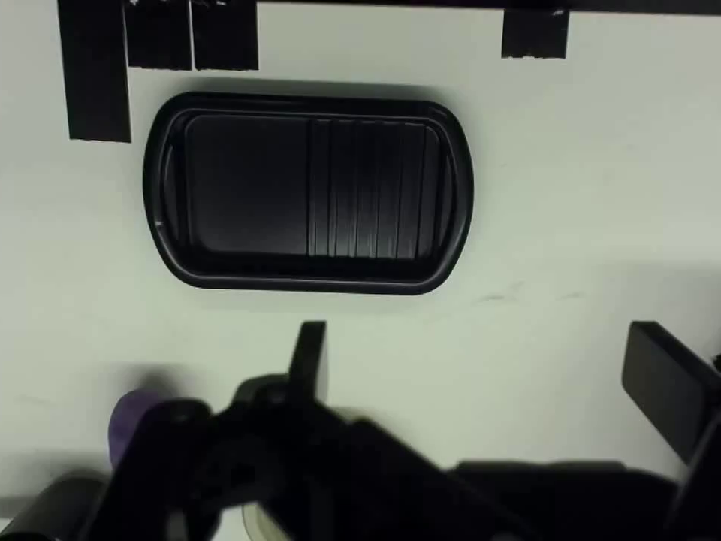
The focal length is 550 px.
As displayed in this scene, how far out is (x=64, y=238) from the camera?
47.3 cm

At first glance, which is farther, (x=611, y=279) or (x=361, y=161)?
(x=611, y=279)

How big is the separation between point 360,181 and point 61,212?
0.252 meters

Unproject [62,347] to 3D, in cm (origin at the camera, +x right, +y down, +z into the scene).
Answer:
(-27.1, 7.0, 50.4)

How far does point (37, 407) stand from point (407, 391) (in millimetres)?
350

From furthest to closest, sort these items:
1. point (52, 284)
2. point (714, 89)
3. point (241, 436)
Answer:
point (52, 284) > point (714, 89) > point (241, 436)

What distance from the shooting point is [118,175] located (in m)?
0.456

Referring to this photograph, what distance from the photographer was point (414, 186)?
0.452 m

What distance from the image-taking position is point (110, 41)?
1.394 feet

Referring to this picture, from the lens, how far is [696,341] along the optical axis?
49.4 centimetres

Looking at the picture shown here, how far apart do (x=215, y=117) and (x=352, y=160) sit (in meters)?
0.113

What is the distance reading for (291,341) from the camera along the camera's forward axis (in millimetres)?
499

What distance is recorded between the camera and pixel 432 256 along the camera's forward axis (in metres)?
0.460

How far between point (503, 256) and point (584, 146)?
0.358 feet

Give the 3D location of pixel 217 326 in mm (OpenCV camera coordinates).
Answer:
(-128, 50, 496)

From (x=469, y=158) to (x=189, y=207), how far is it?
23.1 centimetres

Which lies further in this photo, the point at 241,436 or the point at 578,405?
the point at 578,405

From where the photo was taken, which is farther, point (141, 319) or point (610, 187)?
point (141, 319)

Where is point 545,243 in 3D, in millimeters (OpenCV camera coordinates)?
(158, -23, 469)

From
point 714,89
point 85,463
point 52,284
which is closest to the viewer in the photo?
point 714,89

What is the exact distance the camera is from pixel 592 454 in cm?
53.0

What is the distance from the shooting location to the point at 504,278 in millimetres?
479

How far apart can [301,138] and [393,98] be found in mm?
79
